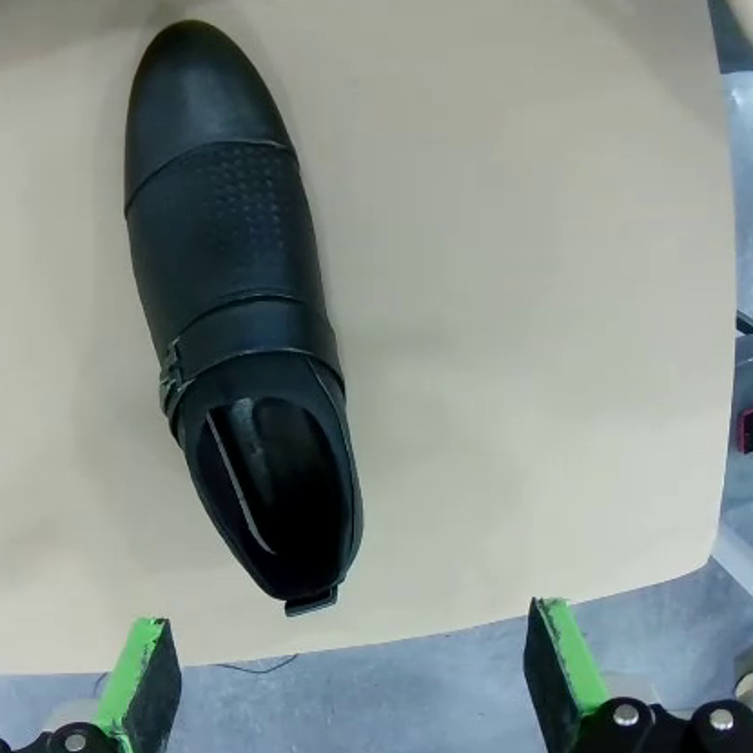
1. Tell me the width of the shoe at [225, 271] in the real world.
7.8 centimeters
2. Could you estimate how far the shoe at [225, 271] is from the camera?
That's 25.8 centimeters.
